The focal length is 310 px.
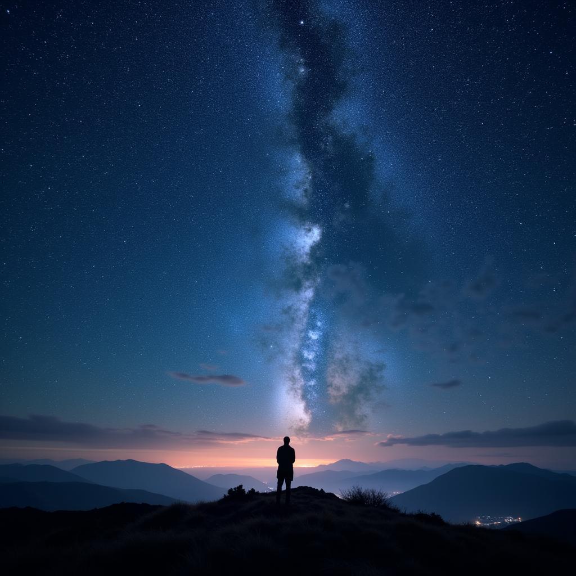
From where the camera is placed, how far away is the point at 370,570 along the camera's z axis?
225 inches

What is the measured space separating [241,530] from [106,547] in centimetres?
296

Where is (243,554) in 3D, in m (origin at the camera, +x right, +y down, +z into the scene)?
(-0.83, 4.99, 5.85)

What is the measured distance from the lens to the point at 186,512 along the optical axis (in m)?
12.0

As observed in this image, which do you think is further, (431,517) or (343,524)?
(431,517)

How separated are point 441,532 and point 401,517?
2.77m

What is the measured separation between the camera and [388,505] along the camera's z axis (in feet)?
50.2

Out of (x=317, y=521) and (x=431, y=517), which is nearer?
(x=317, y=521)

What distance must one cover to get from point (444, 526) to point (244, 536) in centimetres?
878

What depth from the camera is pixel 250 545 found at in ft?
20.7

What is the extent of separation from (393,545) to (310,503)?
684cm

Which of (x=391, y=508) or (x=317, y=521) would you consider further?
(x=391, y=508)

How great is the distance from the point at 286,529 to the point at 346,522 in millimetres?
2264

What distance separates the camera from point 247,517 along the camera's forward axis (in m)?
10.2

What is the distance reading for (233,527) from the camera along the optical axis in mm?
8203

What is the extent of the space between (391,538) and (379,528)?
1.14 m

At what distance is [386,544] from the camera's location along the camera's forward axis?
742 cm

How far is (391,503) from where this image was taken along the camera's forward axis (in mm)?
16250

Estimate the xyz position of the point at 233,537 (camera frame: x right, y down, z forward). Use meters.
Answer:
(-1.27, 5.83, 7.32)

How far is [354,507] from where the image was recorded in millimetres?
13094

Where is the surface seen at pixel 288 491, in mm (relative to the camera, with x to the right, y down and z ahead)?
(11, 7945, 12227)
